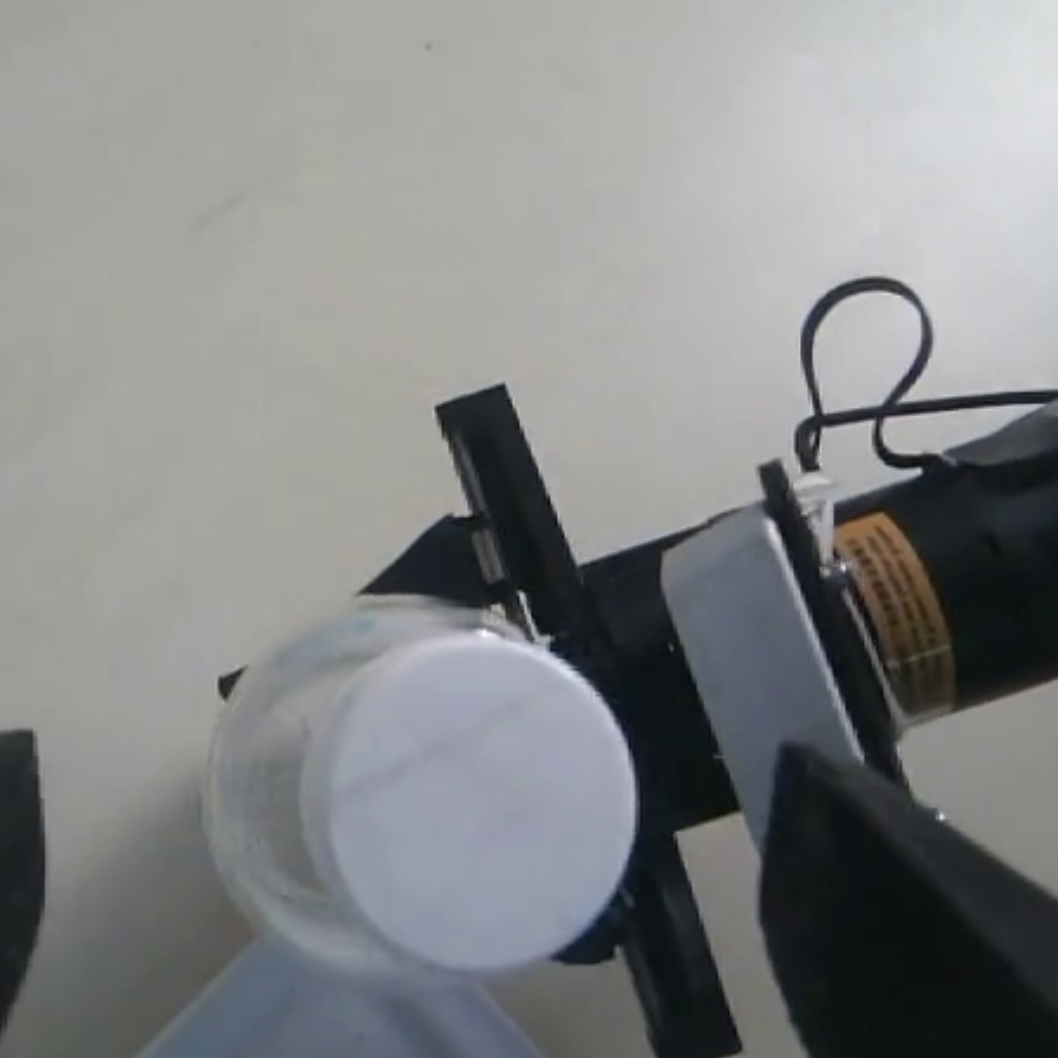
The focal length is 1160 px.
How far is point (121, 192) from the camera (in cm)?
41.3
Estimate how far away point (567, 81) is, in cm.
44.6
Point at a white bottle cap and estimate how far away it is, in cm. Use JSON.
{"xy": [466, 785], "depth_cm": 13.3}
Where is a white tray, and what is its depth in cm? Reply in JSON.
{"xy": [294, 1049], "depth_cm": 33.5}
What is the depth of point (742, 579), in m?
0.196
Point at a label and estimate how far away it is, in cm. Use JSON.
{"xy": [896, 591], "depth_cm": 24.5}
